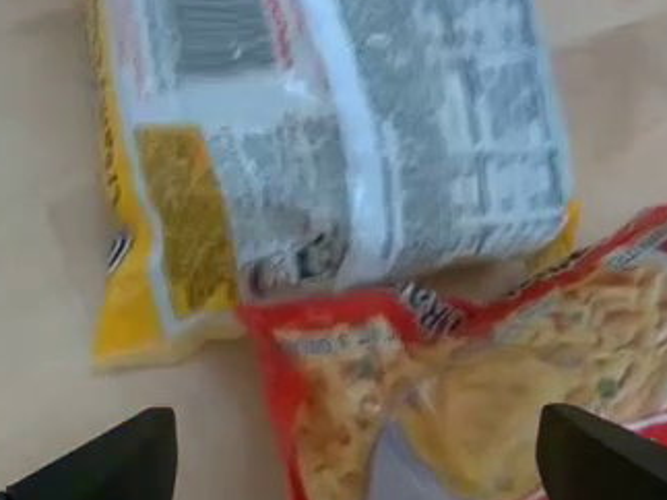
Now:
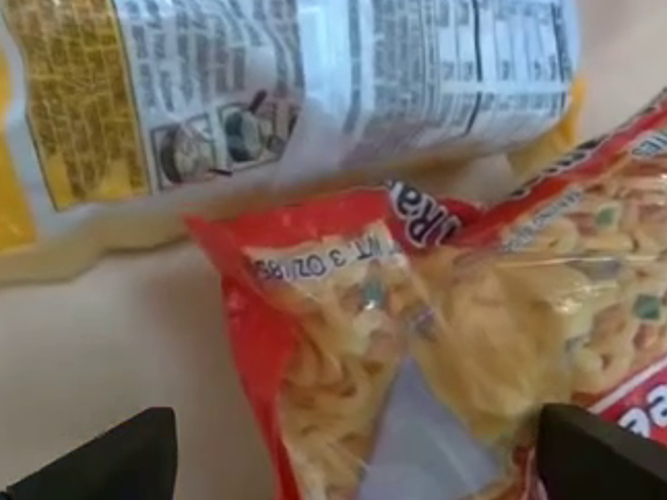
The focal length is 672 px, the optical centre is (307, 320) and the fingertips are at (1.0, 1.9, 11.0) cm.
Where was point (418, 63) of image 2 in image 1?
[435, 207]
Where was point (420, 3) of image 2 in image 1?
[436, 164]
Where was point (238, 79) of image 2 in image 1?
[305, 227]
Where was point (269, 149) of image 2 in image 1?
[327, 271]
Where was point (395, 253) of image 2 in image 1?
[391, 339]
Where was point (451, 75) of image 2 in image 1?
[461, 214]
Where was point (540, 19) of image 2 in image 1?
[536, 162]
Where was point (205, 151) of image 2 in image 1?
[281, 274]
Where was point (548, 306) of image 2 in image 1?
[526, 388]
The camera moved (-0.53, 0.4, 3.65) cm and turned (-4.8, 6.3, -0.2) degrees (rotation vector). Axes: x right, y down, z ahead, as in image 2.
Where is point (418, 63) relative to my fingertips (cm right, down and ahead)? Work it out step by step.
In image 1: (435, 207)
Lens distortion: small
Without the rotation = (435, 207) rotated by (4.8, -6.3, 0.2) degrees = (362, 151)
Disparity in y = 151 - 63 = 88 px
Pixels from centre = 151 - 320 = -169 px
Depth = (focal length · move down - pixels from centre · move ahead) / disparity = (672 · 0.4 - (-169) · 3.65) / 88 = (268.8 - (-616.85)) / 88 = 885.65 / 88 = 10.1 cm
Right of the camera = (x - centre x) · depth / focal length = (418 - 307) · 10.1 / 672 = 1.7 cm
Down from the camera = (y - centre y) · depth / focal length = (63 - 320) · 10.1 / 672 = -3.9 cm
Offset = (right, down, depth) - fingertips = (1.7, -3.9, 10.1) - (1.0, 1.9, 11.0) = (0.7, -5.8, -0.9) cm
Between the fingers? no
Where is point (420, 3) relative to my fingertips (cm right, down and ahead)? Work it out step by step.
In image 1: (436, 164)
Lens distortion: small
Without the rotation = (436, 164) rotated by (4.8, -6.3, 0.2) degrees = (363, 106)
Disparity in y = 106 - 3 = 103 px
Pixels from centre = 106 - 320 = -214 px
Depth = (focal length · move down - pixels from centre · move ahead) / disparity = (672 · 0.4 - (-214) · 3.65) / 103 = (268.8 - (-781.1)) / 103 = 1049.9 / 103 = 10.2 cm
Right of the camera = (x - centre x) · depth / focal length = (420 - 307) · 10.2 / 672 = 1.7 cm
Down from the camera = (y - centre y) · depth / focal length = (3 - 320) · 10.2 / 672 = -4.8 cm
Offset = (right, down, depth) - fingertips = (1.7, -4.8, 10.2) - (1.0, 1.9, 11.0) = (0.7, -6.7, -0.8) cm
Between the fingers? no
